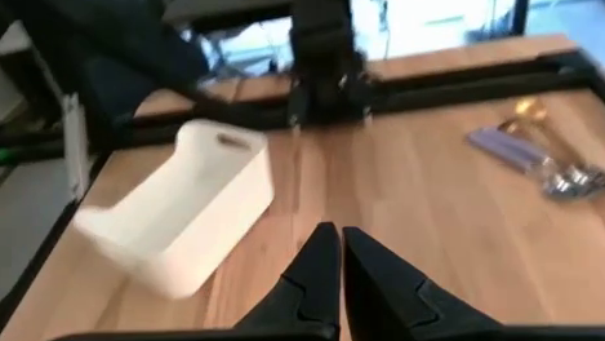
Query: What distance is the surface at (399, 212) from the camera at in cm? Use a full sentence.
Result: Relative to the camera, the surface at (399, 212) sits at a depth of 47.0 cm.
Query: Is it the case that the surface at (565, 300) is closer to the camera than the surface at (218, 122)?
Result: yep
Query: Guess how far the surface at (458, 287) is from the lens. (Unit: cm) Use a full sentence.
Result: The camera sees the surface at (458, 287) at a depth of 38.8 cm.
